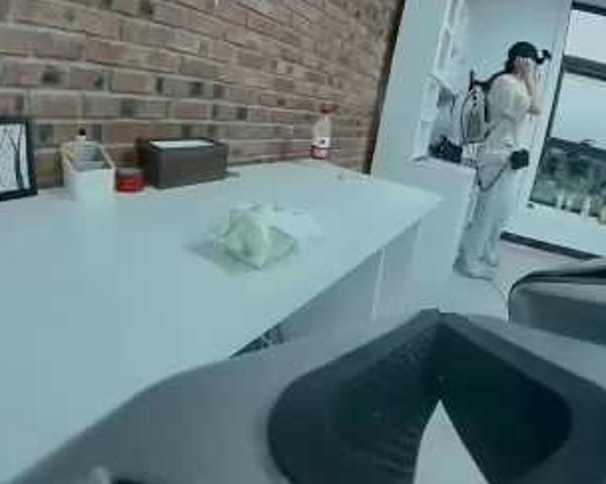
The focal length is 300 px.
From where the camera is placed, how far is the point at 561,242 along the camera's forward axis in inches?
83.21

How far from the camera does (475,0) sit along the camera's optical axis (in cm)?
178.1

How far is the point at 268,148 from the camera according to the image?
112.2cm

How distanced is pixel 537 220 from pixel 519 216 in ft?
0.591

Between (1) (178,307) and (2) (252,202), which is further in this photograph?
(2) (252,202)

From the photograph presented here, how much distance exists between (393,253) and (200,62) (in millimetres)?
882

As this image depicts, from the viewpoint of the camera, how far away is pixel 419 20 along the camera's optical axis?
1.247 m

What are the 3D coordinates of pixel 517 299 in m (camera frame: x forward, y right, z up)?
(0.095, 0.076, -0.026)

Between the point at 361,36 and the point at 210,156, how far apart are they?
3.264 feet

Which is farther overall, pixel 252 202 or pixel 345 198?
pixel 345 198

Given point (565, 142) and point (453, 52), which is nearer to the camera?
point (453, 52)

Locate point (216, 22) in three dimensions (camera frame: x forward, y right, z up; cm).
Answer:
(75.0, -29.0, 57.3)

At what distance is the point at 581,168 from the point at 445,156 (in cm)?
162.8

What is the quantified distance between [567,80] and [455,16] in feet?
5.171

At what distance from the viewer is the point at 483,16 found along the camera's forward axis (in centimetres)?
179.8

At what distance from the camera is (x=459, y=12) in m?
1.318

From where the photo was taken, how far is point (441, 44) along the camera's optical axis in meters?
1.277

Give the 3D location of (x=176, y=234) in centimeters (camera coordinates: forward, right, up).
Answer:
(56.7, -22.2, 0.8)

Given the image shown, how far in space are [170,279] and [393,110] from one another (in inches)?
57.20

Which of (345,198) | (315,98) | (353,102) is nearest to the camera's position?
(345,198)

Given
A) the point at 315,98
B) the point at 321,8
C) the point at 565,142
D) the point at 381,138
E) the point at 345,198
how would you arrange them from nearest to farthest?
the point at 345,198 → the point at 321,8 → the point at 315,98 → the point at 381,138 → the point at 565,142

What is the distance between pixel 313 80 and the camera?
114.3 centimetres

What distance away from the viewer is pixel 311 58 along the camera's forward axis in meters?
1.078
